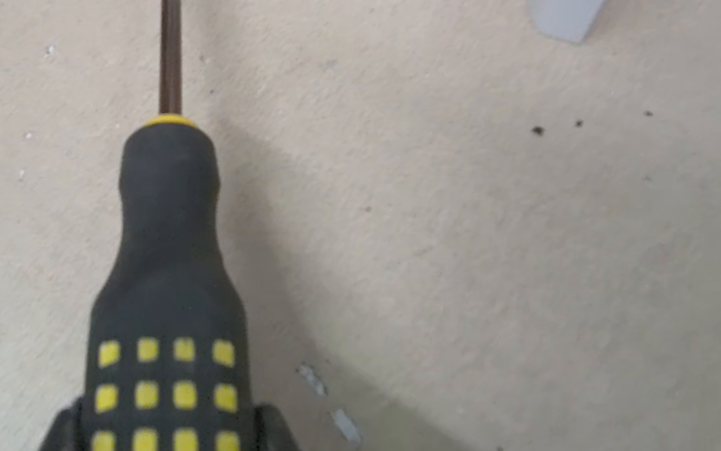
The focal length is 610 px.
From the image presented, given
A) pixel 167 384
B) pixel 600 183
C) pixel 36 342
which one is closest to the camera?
pixel 167 384

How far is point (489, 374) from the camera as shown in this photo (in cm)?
13.5

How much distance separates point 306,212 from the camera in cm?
14.3

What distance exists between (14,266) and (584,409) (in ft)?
0.388

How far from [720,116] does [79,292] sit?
14.2cm

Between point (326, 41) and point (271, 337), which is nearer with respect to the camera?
point (271, 337)

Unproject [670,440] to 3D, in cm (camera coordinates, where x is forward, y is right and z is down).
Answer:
(13.4, 4.9, 3.2)

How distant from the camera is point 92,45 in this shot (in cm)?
15.5

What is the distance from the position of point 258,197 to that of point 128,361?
0.070 metres

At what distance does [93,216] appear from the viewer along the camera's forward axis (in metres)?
0.139

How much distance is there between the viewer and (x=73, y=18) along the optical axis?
157 millimetres

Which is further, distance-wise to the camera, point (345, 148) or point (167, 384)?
point (345, 148)

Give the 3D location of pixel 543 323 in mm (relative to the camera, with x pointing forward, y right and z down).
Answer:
(139, 32, 16)

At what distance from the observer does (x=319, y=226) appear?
0.466 feet

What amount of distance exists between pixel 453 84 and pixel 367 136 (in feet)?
0.079

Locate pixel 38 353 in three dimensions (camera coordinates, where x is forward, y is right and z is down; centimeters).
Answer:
(12.8, -6.9, 2.8)

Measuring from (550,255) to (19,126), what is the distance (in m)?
0.126

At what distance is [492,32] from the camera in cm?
16.1

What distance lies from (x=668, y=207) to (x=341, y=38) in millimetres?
74

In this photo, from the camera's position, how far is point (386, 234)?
14.3 cm

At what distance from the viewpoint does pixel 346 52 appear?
15.7 centimetres

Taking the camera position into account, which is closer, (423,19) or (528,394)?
(528,394)

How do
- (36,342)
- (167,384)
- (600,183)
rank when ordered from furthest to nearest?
(600,183) > (36,342) > (167,384)
